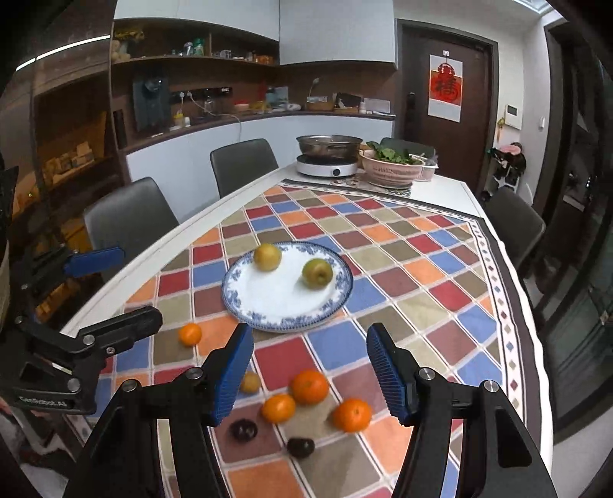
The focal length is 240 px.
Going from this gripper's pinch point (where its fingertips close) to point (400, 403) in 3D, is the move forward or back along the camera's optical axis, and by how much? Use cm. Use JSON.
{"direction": "back", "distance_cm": 6.0}

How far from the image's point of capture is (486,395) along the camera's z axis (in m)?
0.057

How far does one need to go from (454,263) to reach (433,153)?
103.7cm

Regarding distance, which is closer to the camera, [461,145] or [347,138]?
[347,138]

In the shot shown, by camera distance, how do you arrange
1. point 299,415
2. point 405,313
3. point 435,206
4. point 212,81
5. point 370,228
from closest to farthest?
point 299,415, point 405,313, point 370,228, point 435,206, point 212,81

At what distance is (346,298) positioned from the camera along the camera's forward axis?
0.351 meters

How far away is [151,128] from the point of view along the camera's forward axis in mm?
1033

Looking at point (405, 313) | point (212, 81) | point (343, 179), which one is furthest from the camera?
point (212, 81)

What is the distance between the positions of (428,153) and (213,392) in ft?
4.763

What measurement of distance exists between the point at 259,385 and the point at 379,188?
2.466ft

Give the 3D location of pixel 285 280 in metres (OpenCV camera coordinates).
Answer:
(-0.042, 0.028, 0.404)

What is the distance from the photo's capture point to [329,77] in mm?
1724

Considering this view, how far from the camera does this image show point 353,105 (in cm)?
174.5

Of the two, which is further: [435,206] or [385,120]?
[385,120]

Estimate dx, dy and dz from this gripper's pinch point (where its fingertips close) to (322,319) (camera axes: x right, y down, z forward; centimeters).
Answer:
(1.6, 4.0, 19.1)

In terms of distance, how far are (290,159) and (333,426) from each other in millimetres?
2112

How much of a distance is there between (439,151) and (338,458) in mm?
2514

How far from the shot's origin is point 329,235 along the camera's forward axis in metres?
0.526

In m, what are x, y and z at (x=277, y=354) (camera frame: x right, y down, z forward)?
(-0.042, 0.118, 0.292)

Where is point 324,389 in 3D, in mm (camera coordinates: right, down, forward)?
(16, 134, 227)

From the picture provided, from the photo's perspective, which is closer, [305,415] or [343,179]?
[305,415]

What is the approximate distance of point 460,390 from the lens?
6.7 centimetres

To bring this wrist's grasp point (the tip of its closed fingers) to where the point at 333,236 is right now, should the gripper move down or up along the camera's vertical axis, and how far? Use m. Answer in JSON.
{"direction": "up", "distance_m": 0.097}

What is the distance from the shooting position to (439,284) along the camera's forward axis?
0.390 metres

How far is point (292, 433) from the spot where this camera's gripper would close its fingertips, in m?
0.167

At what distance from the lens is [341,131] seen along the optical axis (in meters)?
1.785

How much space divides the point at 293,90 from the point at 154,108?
1452 millimetres
